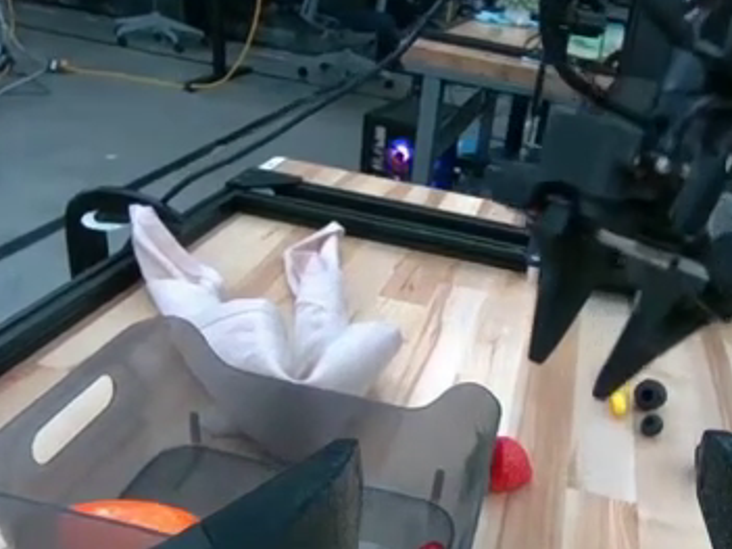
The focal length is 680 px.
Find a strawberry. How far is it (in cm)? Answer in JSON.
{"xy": [511, 468], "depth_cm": 40.0}
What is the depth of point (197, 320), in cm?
44.2
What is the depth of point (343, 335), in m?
0.431
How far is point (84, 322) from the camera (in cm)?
48.0
